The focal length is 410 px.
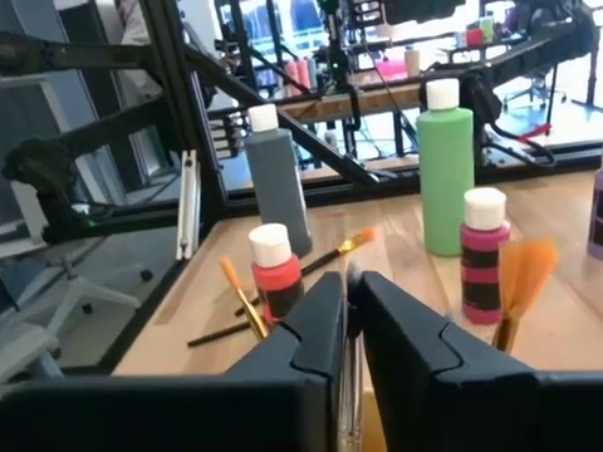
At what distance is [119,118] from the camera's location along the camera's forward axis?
0.636 metres

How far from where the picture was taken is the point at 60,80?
2977mm

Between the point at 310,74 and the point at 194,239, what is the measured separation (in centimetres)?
150.9

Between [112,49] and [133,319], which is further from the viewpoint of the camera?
[112,49]

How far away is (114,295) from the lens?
194.2 cm

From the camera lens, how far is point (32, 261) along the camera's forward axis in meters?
2.363

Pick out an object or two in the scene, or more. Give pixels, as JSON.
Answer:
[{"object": "thin brush handle", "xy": [351, 329]}]

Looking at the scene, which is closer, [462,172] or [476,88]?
[462,172]

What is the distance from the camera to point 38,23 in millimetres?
2844

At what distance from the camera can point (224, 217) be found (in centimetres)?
58.9

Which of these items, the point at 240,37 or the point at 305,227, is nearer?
the point at 305,227

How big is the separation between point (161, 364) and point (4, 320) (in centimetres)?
217.5

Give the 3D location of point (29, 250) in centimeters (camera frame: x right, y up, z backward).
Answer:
(-103.9, -9.4, -160.3)

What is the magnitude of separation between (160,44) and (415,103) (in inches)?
43.14

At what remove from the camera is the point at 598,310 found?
287 millimetres

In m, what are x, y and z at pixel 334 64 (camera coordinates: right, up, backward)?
(0.124, 0.595, -1.498)

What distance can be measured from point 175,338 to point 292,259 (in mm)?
142

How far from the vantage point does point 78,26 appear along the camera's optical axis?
3208 mm
